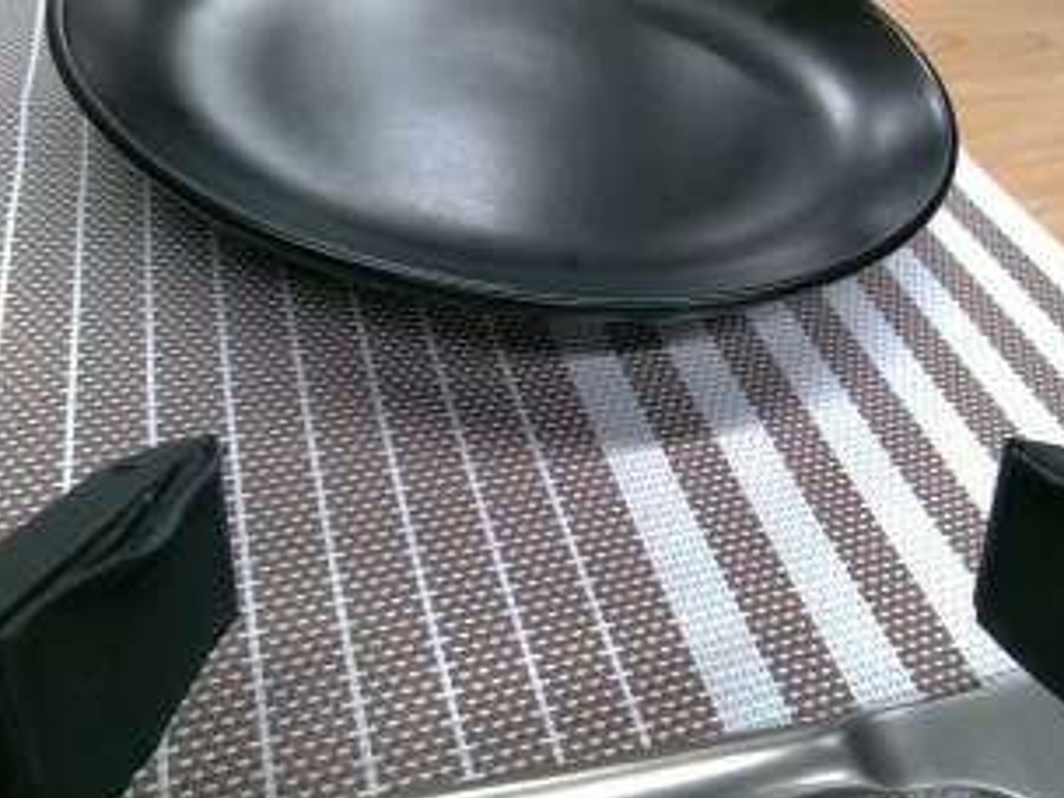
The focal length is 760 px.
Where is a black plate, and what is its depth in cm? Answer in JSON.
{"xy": [495, 141], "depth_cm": 18.9}
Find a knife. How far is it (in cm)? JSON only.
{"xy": [705, 796], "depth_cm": 10.4}
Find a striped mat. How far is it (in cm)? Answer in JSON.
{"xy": [407, 509], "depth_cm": 12.7}
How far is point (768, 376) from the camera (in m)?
0.159
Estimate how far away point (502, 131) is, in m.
0.192
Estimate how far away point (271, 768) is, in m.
0.101
